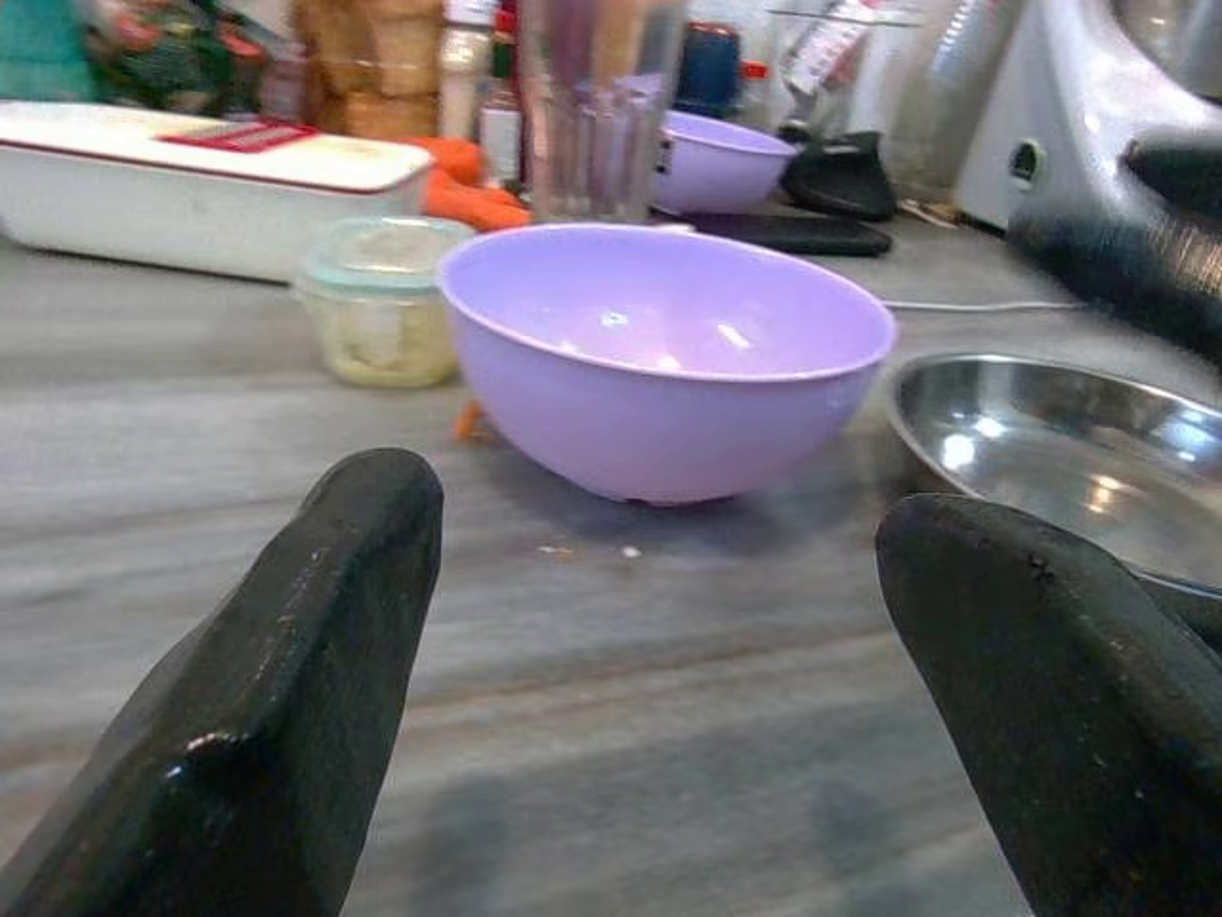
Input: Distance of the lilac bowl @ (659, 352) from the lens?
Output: 29.5cm
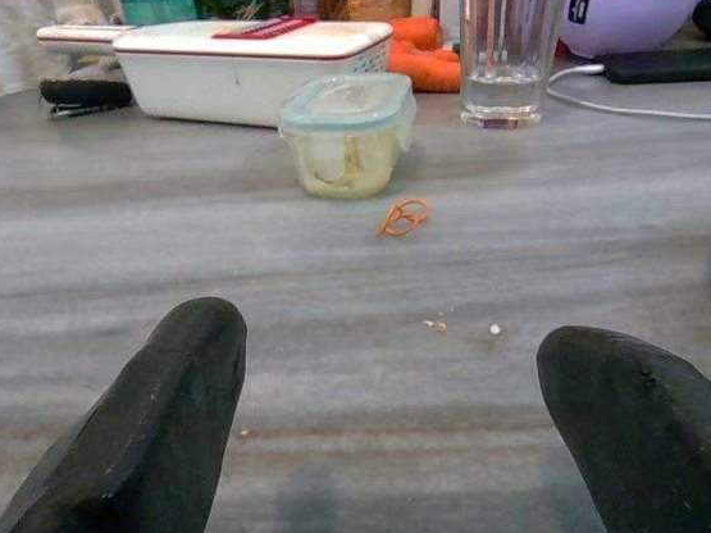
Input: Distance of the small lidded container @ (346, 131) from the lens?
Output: 24.8cm
